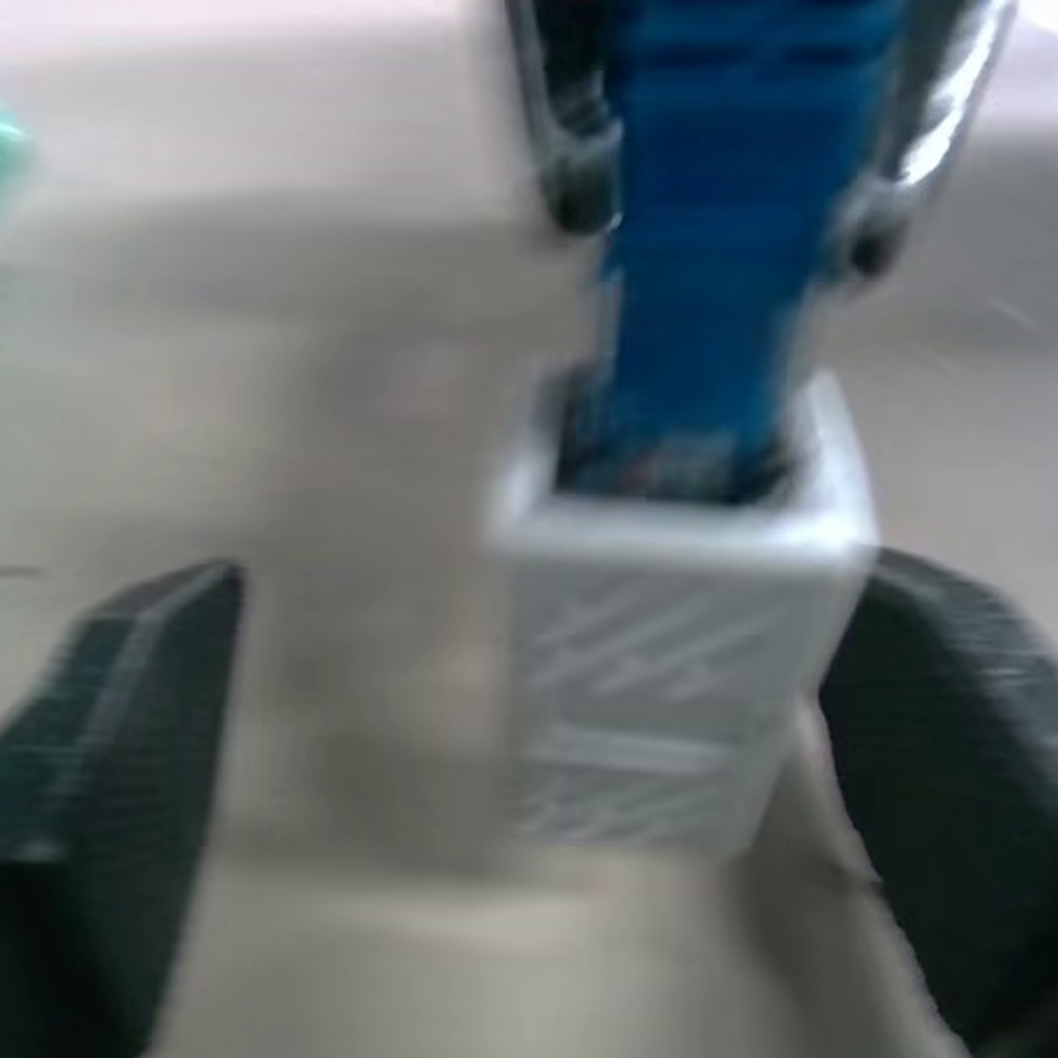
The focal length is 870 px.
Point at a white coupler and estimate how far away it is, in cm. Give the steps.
Location: (682, 627)
Opposite edges: (511, 636), (850, 610)
Size in the image = √((850 - 511)² + (636 - 610)²) = 340 px
Real size ≈ 2.8 cm
Distance from the camera = focal length · real size / size in the image = 870 · 2.8 / 340 = 7.2 cm
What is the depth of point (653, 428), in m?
0.071
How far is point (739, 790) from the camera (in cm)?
8.6
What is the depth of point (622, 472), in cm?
7.2
